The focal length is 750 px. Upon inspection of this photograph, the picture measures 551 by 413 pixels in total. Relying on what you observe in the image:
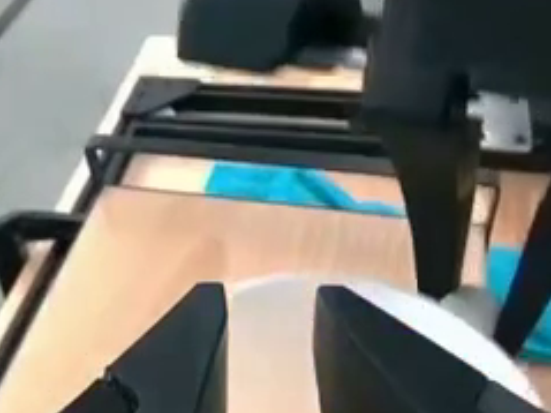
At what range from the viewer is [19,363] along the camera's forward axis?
0.314 metres

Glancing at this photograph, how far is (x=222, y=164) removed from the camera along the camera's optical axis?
621 mm

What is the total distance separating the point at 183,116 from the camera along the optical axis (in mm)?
668

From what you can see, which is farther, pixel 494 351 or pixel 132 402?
pixel 494 351

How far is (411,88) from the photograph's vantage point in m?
0.196

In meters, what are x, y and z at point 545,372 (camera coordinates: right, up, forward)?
(0.165, -0.102, 0.483)

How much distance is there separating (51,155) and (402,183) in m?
1.827

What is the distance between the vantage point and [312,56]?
21.3 centimetres

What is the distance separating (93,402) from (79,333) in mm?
271

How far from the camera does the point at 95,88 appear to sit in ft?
6.989

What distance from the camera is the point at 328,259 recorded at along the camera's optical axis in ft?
1.175

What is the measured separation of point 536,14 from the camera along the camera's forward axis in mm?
136

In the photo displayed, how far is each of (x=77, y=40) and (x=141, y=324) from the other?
7.079ft

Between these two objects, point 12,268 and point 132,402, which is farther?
point 12,268

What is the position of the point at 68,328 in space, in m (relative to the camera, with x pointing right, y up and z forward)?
(-0.093, -0.055, 0.328)

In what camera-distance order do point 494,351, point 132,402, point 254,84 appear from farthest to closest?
point 254,84 > point 494,351 > point 132,402

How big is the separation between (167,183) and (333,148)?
142 millimetres

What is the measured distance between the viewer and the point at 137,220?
379 mm

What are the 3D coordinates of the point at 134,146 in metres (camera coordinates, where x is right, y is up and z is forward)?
(-0.122, 0.052, 0.637)

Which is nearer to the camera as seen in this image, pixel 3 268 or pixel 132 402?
pixel 132 402

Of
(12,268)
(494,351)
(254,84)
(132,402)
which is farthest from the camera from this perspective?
(254,84)

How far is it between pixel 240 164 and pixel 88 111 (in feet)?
5.049
